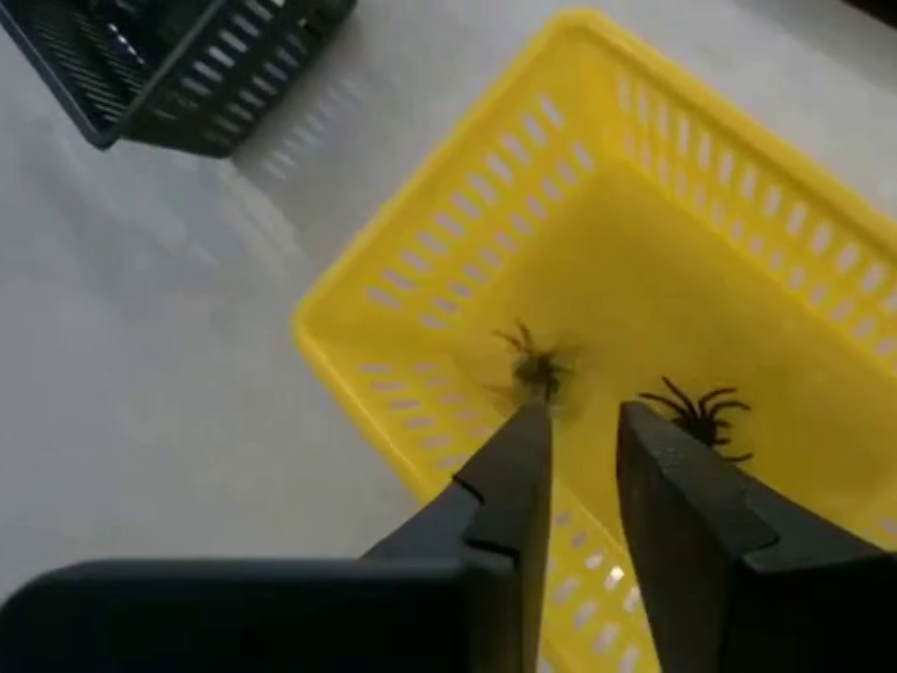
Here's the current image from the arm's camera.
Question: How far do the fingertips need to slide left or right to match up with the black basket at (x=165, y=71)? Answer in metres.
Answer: 0.131 m to the left

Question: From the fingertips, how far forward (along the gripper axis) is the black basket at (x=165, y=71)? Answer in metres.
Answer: 0.117 m

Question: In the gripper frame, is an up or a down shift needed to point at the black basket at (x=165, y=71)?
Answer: up

